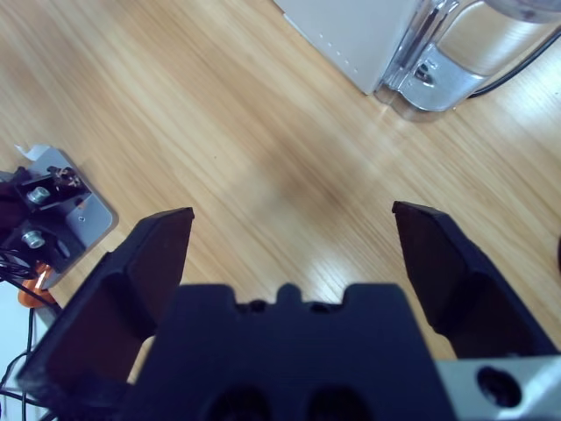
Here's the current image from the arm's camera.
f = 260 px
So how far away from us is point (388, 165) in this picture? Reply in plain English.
That's 25.9 cm.

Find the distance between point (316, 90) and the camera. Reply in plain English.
Looks like 26.7 cm.

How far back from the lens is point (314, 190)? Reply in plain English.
About 26.1 cm from the camera.

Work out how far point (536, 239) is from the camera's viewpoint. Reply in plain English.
That's 24.9 cm.

